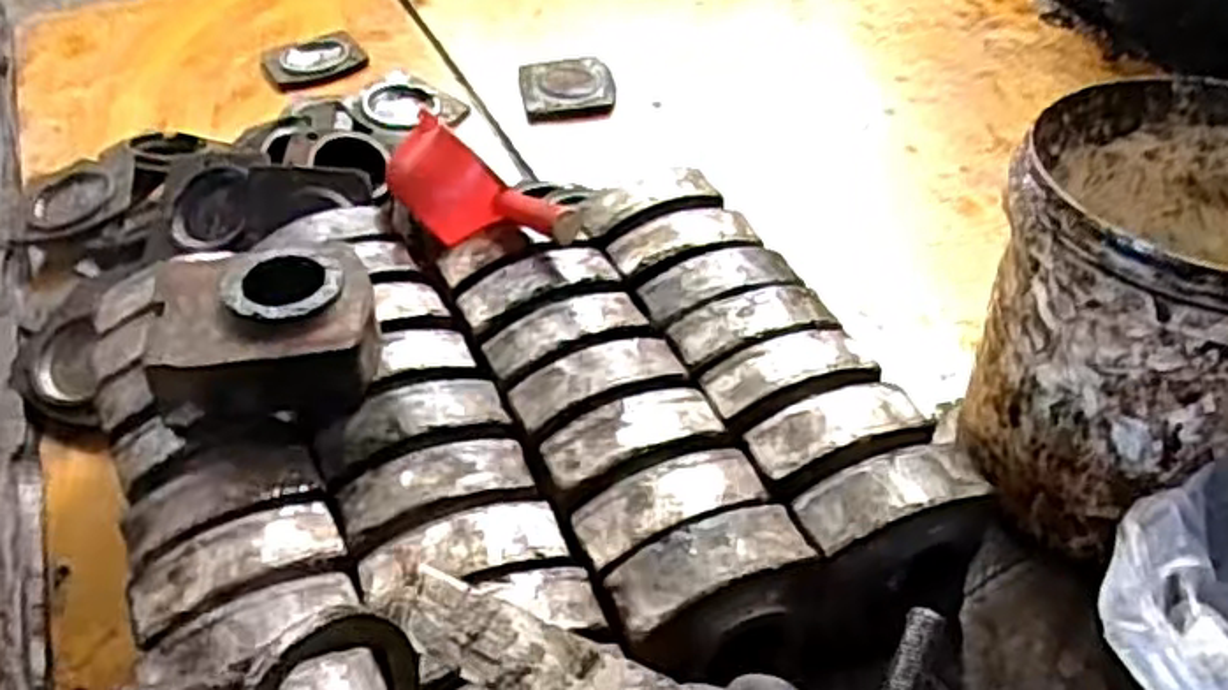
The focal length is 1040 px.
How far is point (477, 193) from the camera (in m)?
1.03
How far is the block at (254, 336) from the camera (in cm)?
92.3
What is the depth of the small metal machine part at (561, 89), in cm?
158.4
